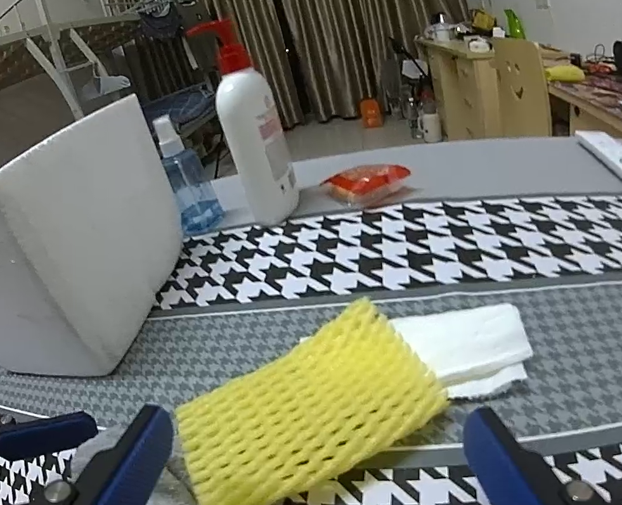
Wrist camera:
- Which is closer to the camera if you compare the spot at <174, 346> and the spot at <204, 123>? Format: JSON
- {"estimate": "spot at <174, 346>"}
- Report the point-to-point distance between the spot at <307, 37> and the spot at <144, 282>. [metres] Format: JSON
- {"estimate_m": 3.616}
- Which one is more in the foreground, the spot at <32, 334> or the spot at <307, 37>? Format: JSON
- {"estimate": "spot at <32, 334>"}
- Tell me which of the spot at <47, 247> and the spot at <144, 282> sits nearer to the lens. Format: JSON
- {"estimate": "spot at <47, 247>"}
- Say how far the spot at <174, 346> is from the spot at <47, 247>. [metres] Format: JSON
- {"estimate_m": 0.111}
